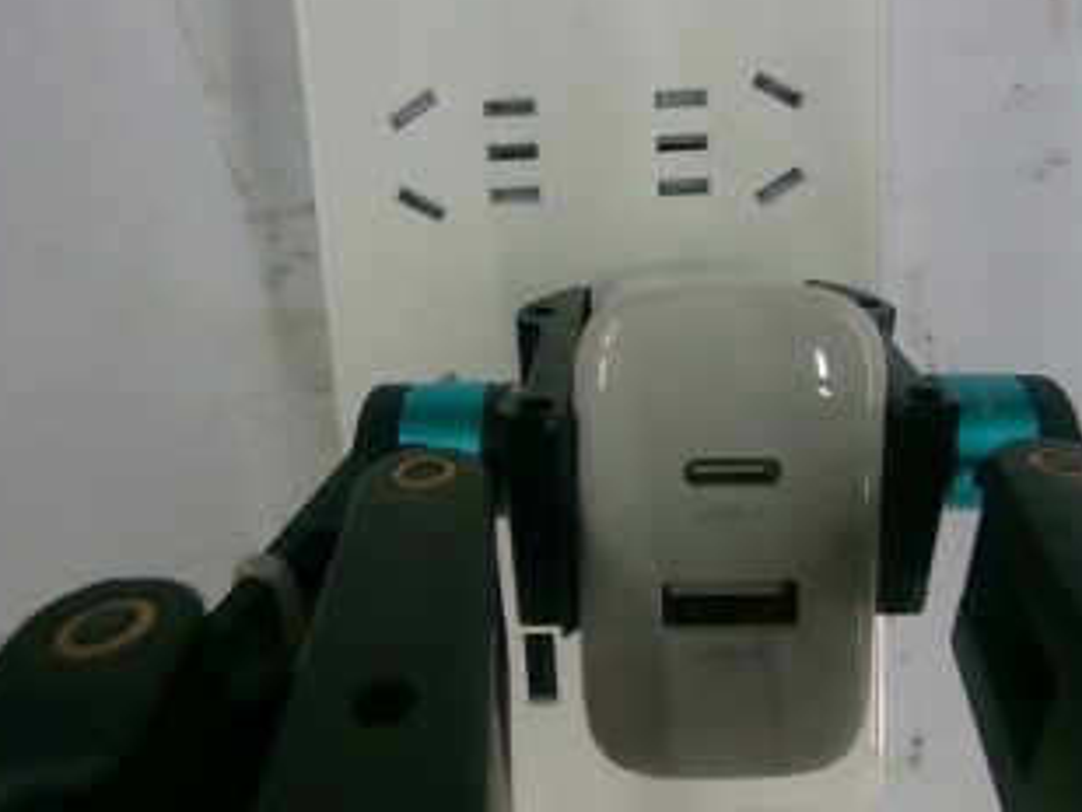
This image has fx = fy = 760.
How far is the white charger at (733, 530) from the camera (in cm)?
8.5
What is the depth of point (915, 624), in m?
0.155
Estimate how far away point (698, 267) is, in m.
0.115
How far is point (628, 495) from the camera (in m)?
0.085
